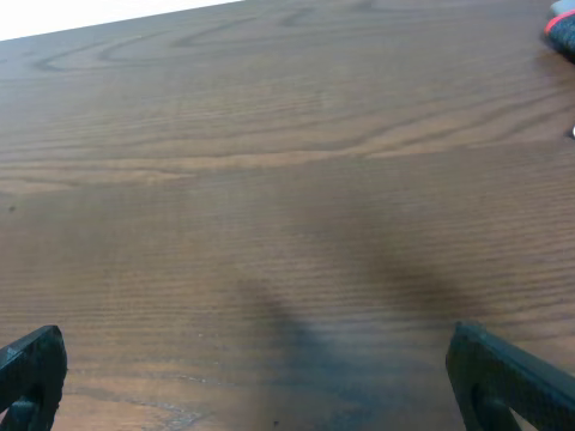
The distance from the camera to the point at x=38, y=62 is 490 millimeters.
Relative to the camera, the point at x=96, y=83 sits at a depth of 437 millimeters.
The point at x=536, y=208 lies at roughly 266 millimeters from the camera.
Going straight from the point at x=363, y=202 to the point at x=343, y=298 covers 78 millimeters.
